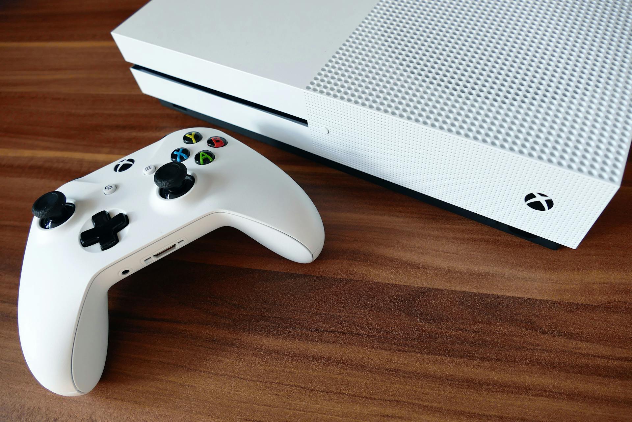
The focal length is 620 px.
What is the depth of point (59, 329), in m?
0.31
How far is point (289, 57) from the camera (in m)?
0.37
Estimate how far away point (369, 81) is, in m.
0.35
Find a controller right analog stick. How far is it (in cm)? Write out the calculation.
Position in the image: (173, 180)
Edges: (153, 180), (194, 180)
Span in pixels = 194 − 153 = 41 px
Real span ≈ 2.2 cm
Depth = focal length × real span / span in pixels = 620 × 2.2 / 41 = 33.3 cm
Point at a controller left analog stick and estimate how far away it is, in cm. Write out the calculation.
Position in the image: (52, 209)
Edges: (31, 211), (74, 206)
Span in pixels = √((74 − 31)² + (211 − 206)²) = 43 px
Real span ≈ 2.3 cm
Depth = focal length × real span / span in pixels = 620 × 2.3 / 43 = 33.2 cm
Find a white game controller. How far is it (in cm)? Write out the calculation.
Position in the image: (142, 236)
Edges: (17, 317), (268, 161)
Span in pixels = √((268 − 17)² + (317 − 161)²) = 296 px
Real span ≈ 15.9 cm
Depth = focal length × real span / span in pixels = 620 × 15.9 / 296 = 33.3 cm
